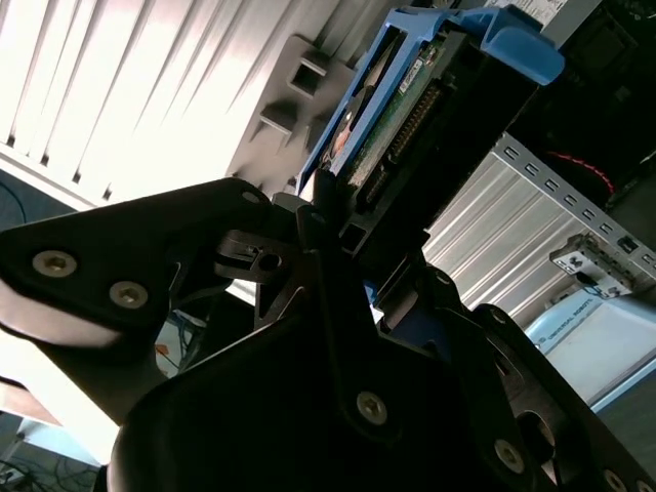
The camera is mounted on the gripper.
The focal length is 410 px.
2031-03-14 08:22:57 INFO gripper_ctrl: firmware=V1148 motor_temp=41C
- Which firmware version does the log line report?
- The log line reports firmware version V1148.
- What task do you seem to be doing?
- Handling a drive in a caddy.
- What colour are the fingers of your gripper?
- Black.
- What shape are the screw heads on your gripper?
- Round.
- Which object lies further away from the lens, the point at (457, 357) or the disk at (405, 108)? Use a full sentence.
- Of the point at (457, 357) and the disk at (405, 108), the one farther from the camera is the disk at (405, 108).
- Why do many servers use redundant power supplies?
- They let the server keep running if one power supply fails.
